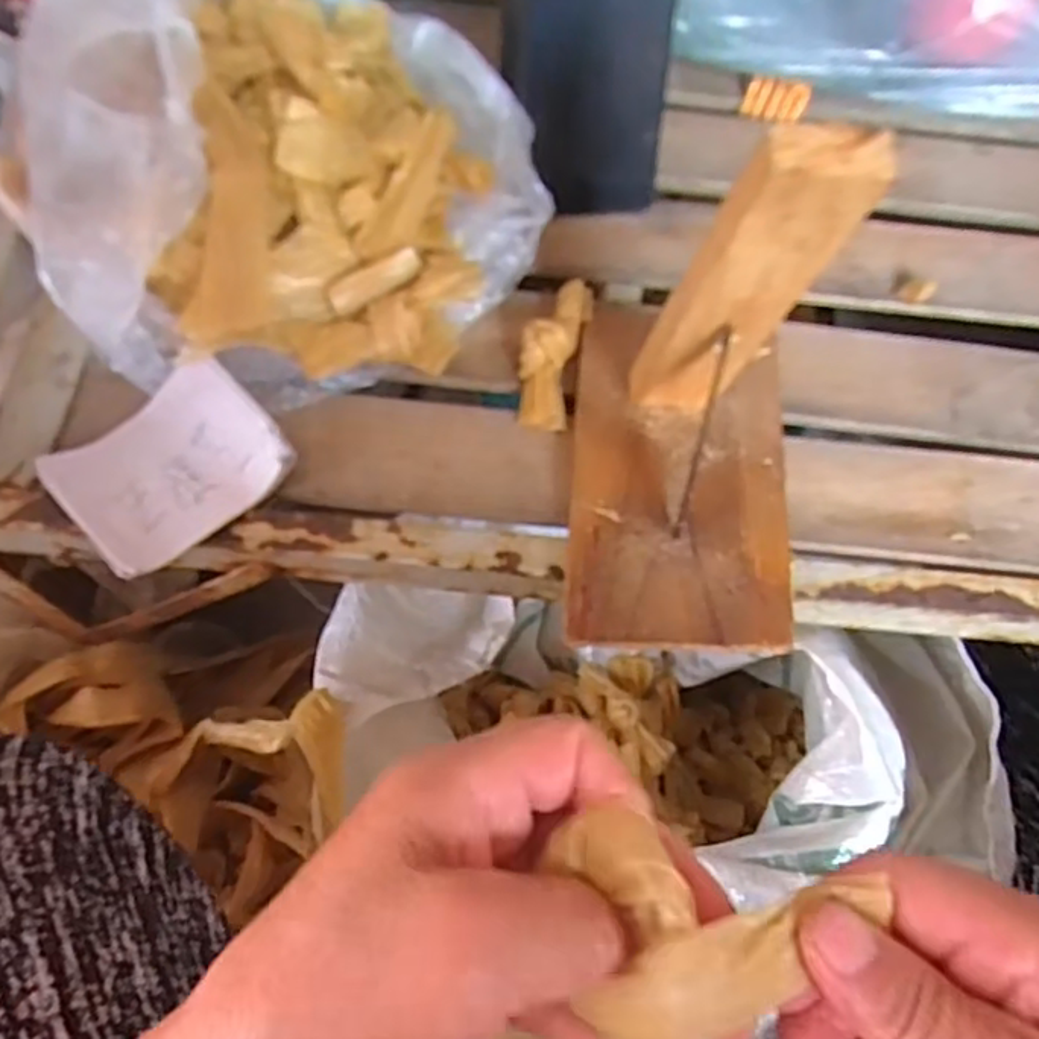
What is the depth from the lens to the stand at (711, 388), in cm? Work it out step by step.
Opposite edges: (776, 123), (659, 649)
True size across the line of sight ≈ 21.1 cm
Size in the image = √((776 - 659)² + (649 - 123)²) = 539 px
Focal length ≈ 840 px
Distance from the camera = focal length · true size / size in the image = 840 · 21.1 / 539 = 32.9 cm
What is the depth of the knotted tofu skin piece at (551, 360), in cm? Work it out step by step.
Opposite edges: (574, 279), (539, 430)
True size across the line of sight ≈ 7.6 cm
Size in the image = √((574 - 539)² + (430 - 279)²) = 155 px
Distance from the camera = focal length · true size / size in the image = 840 · 7.6 / 155 = 41.2 cm
